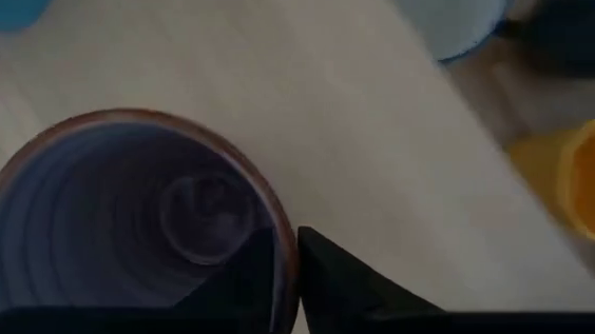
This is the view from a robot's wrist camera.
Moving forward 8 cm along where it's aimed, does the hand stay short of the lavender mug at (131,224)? no
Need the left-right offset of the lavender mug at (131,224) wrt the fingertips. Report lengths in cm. 7 cm left
